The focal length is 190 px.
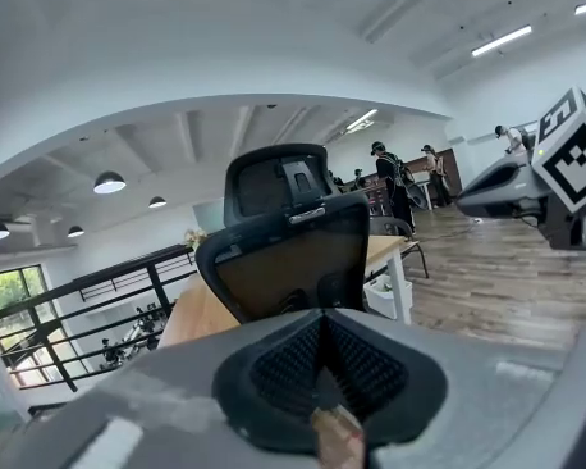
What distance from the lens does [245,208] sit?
1.530 ft

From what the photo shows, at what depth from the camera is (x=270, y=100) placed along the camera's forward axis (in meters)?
1.693

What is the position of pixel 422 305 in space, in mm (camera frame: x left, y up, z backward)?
(-1014, -598, -1319)

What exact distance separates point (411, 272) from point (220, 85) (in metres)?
2.648

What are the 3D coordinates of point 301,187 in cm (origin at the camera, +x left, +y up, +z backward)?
(-1.7, 10.2, -41.3)

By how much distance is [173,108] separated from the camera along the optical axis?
135.5 cm

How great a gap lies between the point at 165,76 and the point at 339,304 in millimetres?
2099

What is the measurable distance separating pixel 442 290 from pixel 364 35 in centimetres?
357.9

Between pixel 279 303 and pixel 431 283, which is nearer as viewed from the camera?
pixel 279 303

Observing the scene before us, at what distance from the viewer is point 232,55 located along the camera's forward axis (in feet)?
4.576

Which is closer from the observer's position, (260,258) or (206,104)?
(260,258)

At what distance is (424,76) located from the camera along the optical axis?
8.770 feet

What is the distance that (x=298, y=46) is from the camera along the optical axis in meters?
1.643

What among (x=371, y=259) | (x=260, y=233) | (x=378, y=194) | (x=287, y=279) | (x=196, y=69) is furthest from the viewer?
(x=378, y=194)

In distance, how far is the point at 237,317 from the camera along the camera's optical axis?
1.536 ft

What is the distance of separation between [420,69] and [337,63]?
99.03 inches

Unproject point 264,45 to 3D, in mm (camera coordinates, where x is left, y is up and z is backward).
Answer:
(370, 1980, -1495)

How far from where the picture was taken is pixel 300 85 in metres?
1.690

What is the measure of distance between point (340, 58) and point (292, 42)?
71.5 cm

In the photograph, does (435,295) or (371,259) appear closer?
(371,259)

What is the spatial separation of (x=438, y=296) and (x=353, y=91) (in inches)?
97.70

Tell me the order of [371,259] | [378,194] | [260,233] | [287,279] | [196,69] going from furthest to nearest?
[378,194]
[196,69]
[371,259]
[287,279]
[260,233]

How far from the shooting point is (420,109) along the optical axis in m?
2.564
